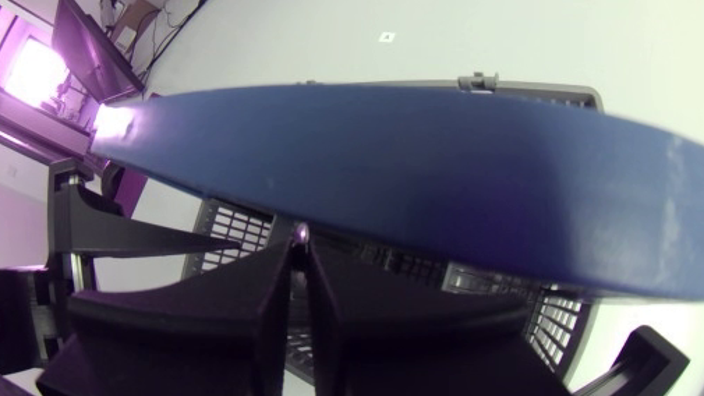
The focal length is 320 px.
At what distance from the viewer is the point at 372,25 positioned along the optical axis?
1.068ft

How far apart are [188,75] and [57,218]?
52.3 cm

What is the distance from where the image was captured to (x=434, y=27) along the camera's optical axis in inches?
11.22

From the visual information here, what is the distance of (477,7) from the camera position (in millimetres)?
265

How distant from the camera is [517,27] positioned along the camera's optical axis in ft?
0.784

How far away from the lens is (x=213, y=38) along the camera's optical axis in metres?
0.523

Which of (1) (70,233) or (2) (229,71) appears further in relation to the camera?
(2) (229,71)

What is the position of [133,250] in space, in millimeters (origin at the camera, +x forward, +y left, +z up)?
(110, 91, -25)

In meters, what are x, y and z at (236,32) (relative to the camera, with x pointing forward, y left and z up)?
(0.483, 0.200, 0.294)

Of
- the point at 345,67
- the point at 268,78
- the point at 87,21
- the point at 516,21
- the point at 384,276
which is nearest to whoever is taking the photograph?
the point at 384,276

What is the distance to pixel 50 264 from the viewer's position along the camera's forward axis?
9.9 centimetres

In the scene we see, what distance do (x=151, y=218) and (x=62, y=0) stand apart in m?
0.642

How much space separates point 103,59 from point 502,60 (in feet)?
2.936

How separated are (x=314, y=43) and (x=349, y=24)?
52mm

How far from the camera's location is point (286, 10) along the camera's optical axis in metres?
0.422

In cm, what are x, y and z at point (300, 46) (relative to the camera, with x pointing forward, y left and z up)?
(37.6, 6.3, 19.7)

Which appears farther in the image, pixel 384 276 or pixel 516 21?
pixel 516 21

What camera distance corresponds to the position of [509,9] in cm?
24.7

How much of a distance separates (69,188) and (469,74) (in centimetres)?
30.1

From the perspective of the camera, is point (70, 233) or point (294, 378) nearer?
point (70, 233)

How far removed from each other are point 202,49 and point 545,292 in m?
0.660

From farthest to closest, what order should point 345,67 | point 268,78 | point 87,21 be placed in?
point 87,21, point 268,78, point 345,67

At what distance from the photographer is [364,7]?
341mm
